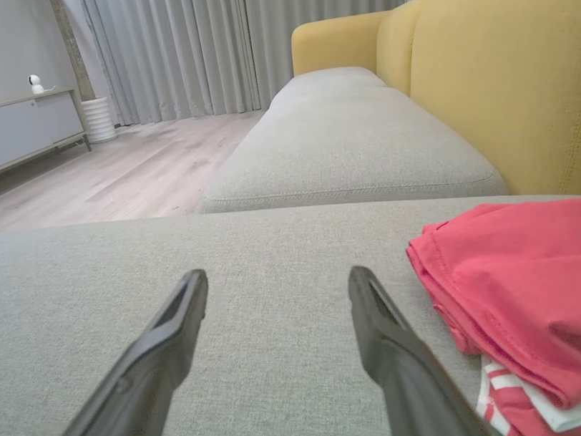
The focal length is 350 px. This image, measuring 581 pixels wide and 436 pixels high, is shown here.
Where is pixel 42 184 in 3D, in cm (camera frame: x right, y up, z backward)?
(-160.6, 22.1, -221.4)

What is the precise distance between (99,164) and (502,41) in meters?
2.516

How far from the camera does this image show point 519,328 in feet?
0.612

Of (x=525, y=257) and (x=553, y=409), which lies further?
(x=525, y=257)

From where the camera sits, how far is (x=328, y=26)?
8.508 ft

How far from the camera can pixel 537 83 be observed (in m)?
0.574

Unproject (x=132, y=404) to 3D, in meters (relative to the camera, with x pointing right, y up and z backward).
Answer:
(-0.030, -0.035, -0.063)

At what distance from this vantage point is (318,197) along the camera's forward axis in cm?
61.1

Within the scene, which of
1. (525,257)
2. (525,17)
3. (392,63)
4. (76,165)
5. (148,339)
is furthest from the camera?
(76,165)

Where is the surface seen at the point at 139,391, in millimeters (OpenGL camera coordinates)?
(-30, -34, -65)

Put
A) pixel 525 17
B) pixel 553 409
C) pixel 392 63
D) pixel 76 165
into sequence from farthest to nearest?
pixel 76 165, pixel 392 63, pixel 525 17, pixel 553 409

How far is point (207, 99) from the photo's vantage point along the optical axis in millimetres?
3739

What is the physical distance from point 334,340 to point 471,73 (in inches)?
32.61

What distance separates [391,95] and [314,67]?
5.332ft

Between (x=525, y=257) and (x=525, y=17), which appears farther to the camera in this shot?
(x=525, y=17)

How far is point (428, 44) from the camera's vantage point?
1.215 metres

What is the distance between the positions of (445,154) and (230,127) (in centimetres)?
259.9

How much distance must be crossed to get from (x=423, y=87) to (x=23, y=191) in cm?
230.4

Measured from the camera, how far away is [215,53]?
3543 millimetres

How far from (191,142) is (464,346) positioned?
273.4 cm

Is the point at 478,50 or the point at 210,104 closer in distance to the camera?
the point at 478,50

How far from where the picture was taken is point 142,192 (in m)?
1.801

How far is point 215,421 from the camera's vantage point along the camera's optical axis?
0.188 m
